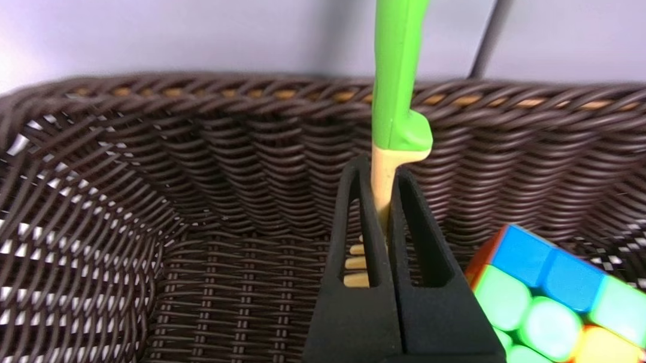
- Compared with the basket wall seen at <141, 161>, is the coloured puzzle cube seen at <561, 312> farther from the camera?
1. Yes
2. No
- 2
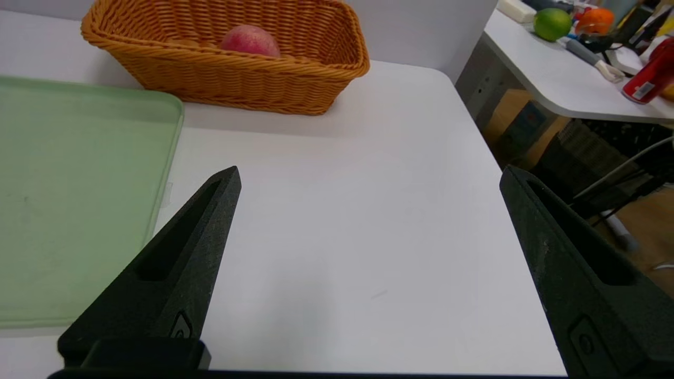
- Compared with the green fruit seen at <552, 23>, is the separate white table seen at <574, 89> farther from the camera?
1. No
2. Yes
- 1
